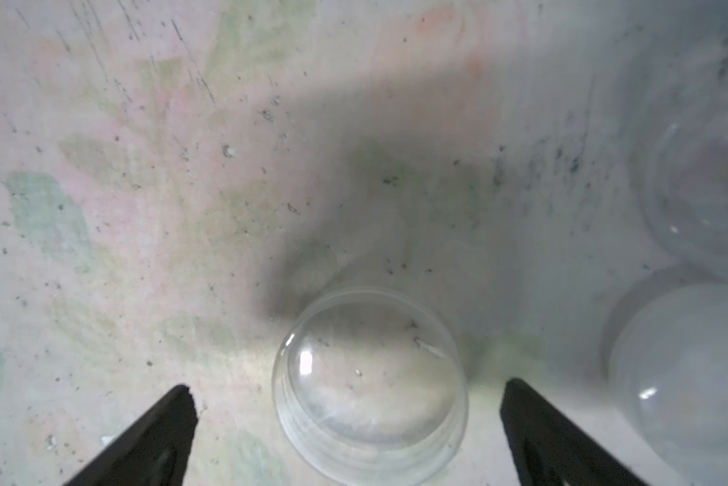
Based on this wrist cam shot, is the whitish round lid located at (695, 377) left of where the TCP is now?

No.

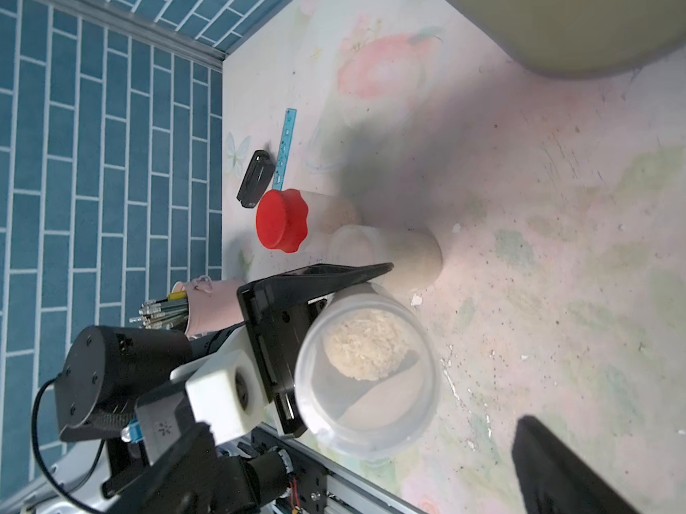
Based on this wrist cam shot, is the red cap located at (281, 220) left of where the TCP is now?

Yes.

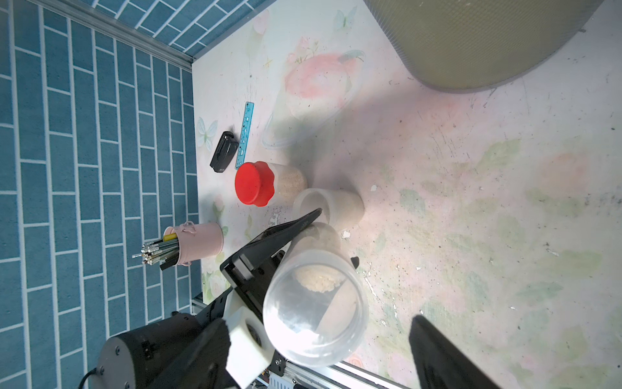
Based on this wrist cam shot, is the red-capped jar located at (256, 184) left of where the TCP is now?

Yes.

